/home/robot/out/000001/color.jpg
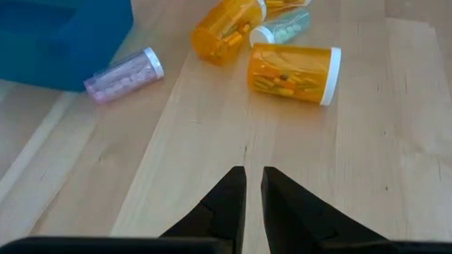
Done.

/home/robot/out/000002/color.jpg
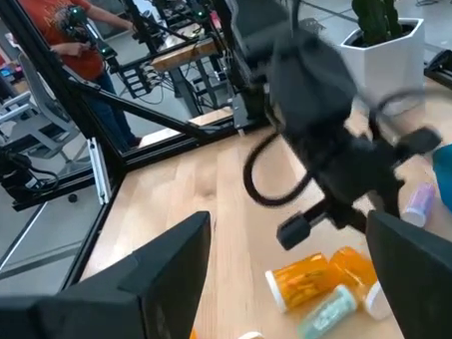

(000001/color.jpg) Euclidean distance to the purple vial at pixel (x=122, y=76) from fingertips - 7 in
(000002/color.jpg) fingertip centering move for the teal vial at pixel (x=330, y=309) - 2 in right; 7 in down
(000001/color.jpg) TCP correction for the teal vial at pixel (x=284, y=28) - 2 in right; 2 in up
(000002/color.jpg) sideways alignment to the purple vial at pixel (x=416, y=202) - 7 in right
